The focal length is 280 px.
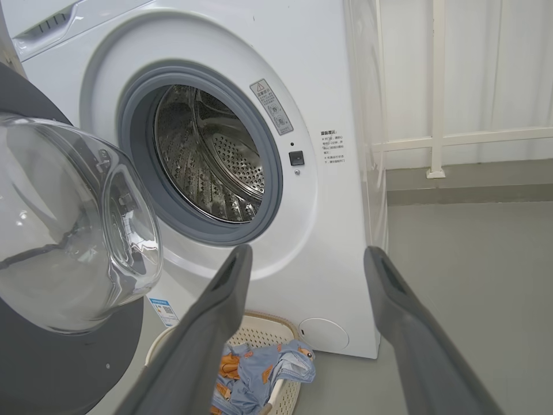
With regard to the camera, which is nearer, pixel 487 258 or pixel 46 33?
pixel 46 33

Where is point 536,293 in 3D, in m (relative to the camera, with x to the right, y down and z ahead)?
(0.606, 0.201, 0.596)

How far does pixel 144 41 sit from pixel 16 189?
283 mm

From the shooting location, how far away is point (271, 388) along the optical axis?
444mm

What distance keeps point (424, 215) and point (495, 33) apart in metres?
0.67

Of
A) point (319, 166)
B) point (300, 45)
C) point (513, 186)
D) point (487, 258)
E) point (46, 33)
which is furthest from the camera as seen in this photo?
point (513, 186)

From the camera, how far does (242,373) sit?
0.55 meters

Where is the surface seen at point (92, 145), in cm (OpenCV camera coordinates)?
(-22.9, -7.7, 36.2)

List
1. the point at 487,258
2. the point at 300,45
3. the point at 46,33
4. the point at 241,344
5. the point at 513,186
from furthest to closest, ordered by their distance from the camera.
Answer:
the point at 513,186, the point at 487,258, the point at 241,344, the point at 46,33, the point at 300,45

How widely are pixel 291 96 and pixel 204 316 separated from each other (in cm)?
35.1

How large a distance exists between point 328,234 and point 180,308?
0.45 m

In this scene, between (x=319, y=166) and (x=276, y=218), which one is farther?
(x=276, y=218)

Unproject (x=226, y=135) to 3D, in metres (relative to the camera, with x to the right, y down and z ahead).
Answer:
(-0.134, -0.195, 0.771)

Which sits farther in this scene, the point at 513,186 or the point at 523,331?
the point at 513,186

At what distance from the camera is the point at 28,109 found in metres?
0.34

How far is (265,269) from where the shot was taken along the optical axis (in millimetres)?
551

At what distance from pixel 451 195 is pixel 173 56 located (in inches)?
40.86

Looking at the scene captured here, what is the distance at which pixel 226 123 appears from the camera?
0.75 metres

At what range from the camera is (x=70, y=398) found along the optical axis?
28.4 centimetres

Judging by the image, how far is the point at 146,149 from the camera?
0.56 meters

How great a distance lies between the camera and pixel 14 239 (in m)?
0.27

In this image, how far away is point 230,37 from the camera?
37.0 cm

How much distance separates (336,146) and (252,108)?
135 millimetres
